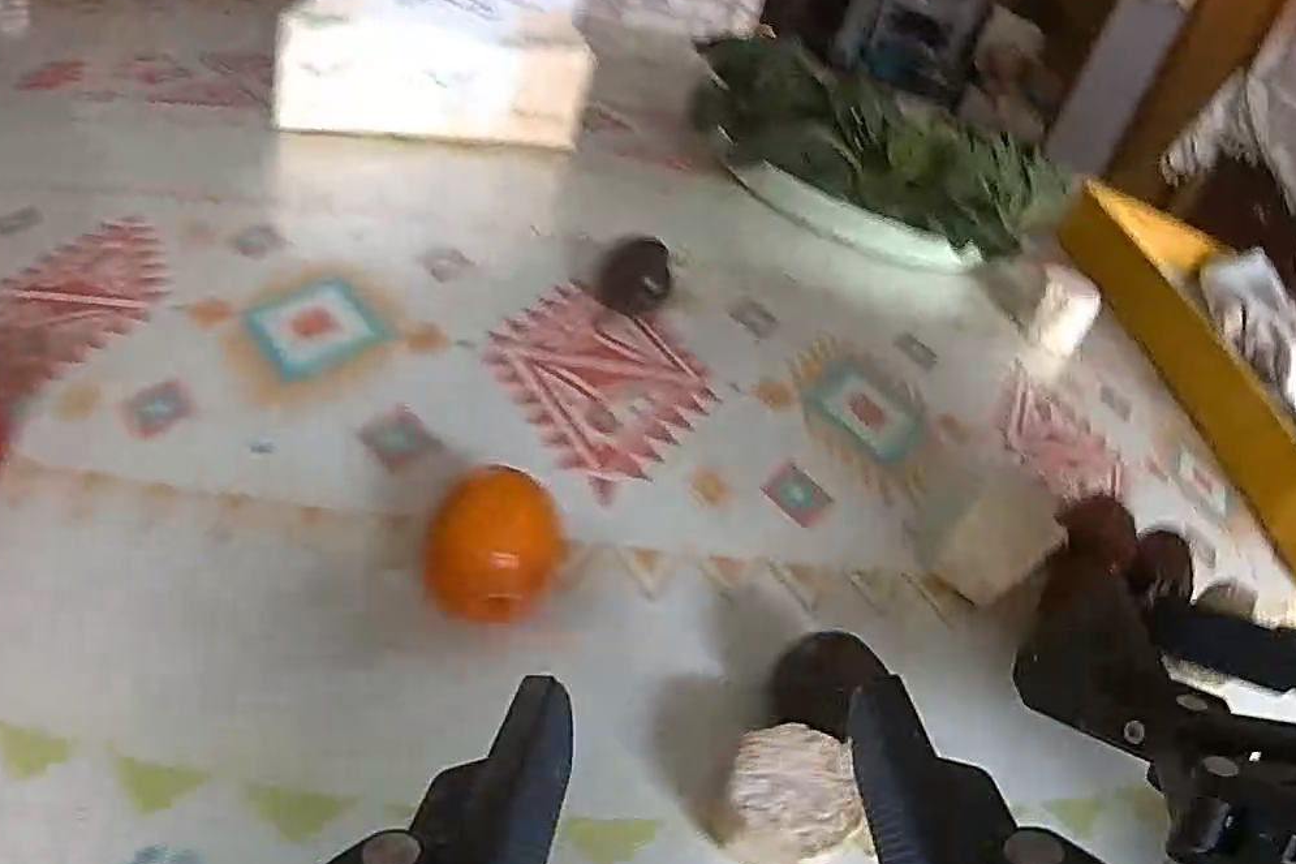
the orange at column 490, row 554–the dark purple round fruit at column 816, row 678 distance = 6.9 centimeters
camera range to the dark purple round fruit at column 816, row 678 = 16.0 centimeters
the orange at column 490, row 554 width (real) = 2.6 centimeters
